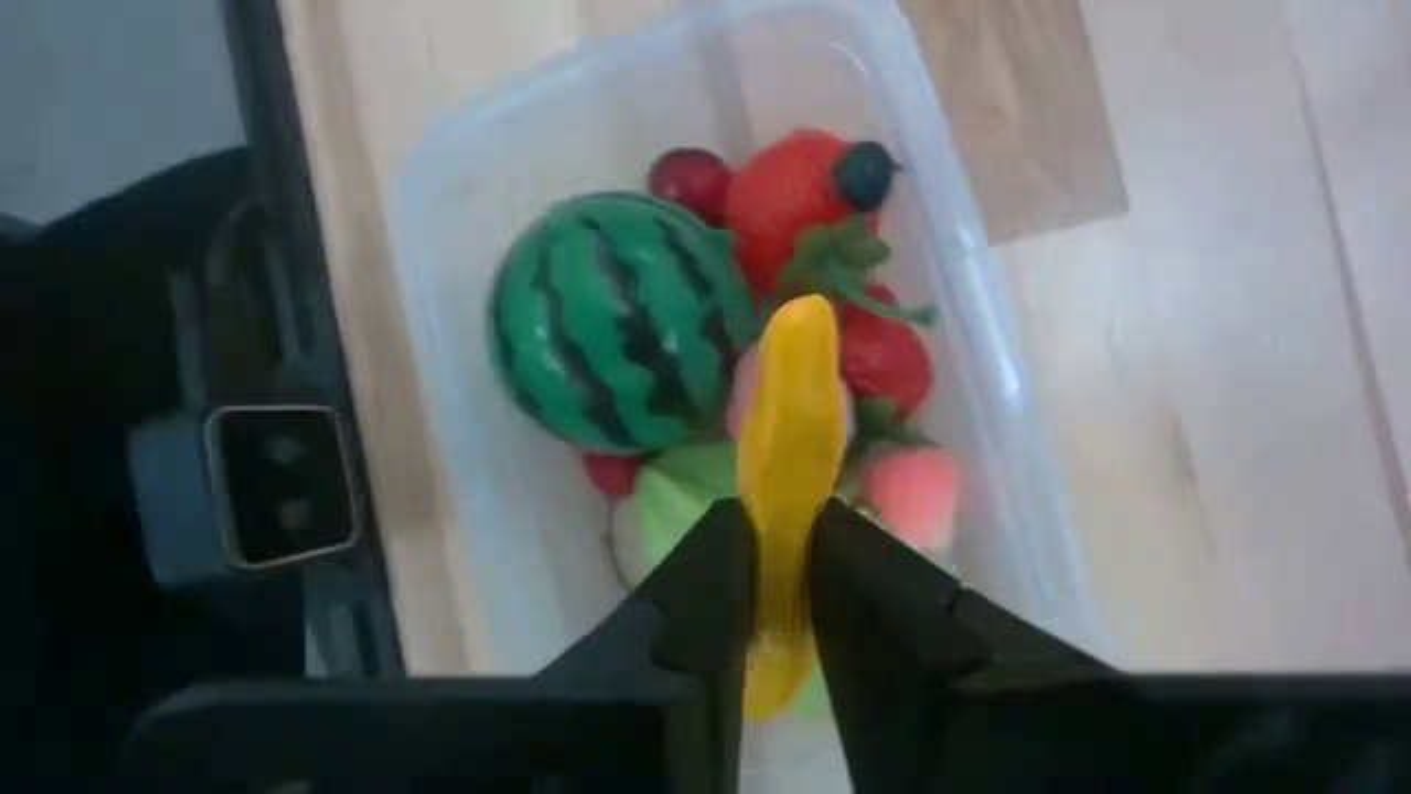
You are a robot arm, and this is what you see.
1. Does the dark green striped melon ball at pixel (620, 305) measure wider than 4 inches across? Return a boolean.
False
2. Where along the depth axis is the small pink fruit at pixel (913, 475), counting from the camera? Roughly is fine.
Around 6 inches.
